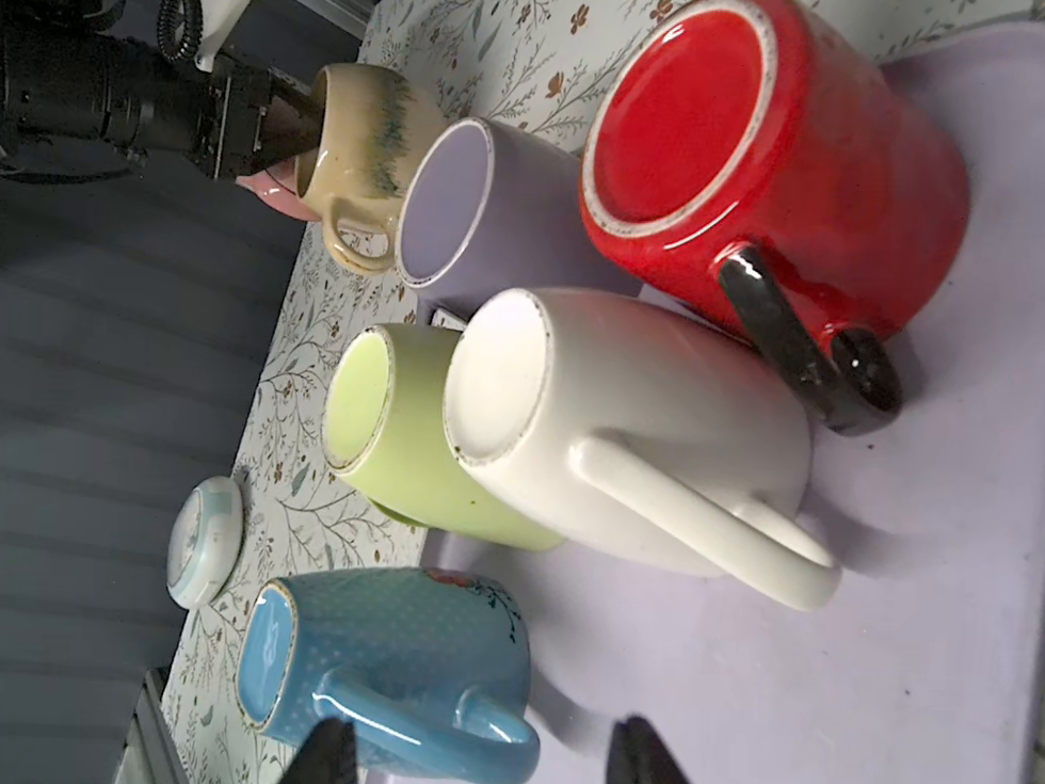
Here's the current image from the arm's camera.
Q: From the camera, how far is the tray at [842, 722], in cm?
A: 20.4 cm
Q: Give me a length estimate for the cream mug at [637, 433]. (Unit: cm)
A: 11.8 cm
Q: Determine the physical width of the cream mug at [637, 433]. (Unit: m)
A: 0.071 m
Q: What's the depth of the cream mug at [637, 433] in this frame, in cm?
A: 19.7 cm
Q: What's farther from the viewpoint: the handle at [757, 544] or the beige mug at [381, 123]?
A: the beige mug
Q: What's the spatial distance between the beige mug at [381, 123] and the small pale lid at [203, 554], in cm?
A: 38.6 cm
